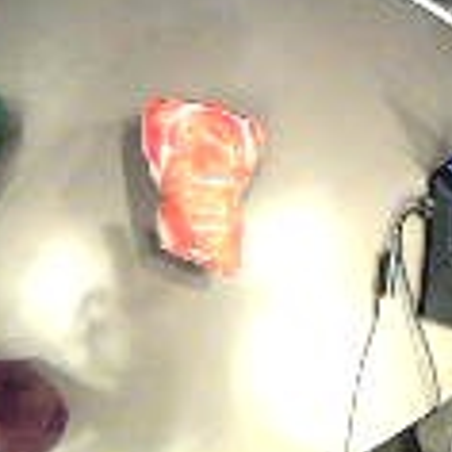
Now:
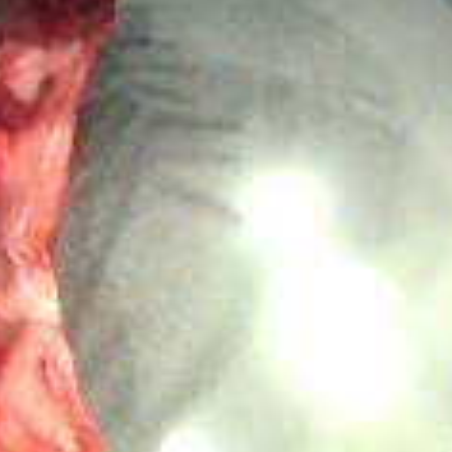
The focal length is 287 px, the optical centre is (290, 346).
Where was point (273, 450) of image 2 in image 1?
[269, 290]
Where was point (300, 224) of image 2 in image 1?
[293, 219]
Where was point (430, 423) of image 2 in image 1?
[336, 315]
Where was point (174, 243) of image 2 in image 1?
[254, 213]
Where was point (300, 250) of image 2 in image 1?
[291, 227]
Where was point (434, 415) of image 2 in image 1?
[339, 312]
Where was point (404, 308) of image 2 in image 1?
[327, 259]
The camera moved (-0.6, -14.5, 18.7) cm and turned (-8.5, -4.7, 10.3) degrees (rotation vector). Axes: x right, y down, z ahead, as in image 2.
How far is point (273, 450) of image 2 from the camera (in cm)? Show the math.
Same point in image 1: (269, 290)
Lens distortion: small
With the camera's turn undone = (269, 290) rotated by (8.5, 4.7, -10.3) degrees = (278, 247)
Parallax in y = 247 − 450 = -203 px
Pixels from centre = 247 − 346 = -99 px
Depth = (focal length × move down − pixels from centre × move ahead) / parallax = (287 × (-14.5) − (-99) × 18.7) / (-203) = (-4161.5 − (-1851.3)) / (-203) = -2310.2 / (-203) = 11.4 cm
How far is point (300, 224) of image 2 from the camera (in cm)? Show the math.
Same point in image 1: (293, 219)
Lens distortion: too large to triangulate
Depth ≈ 10.4 cm
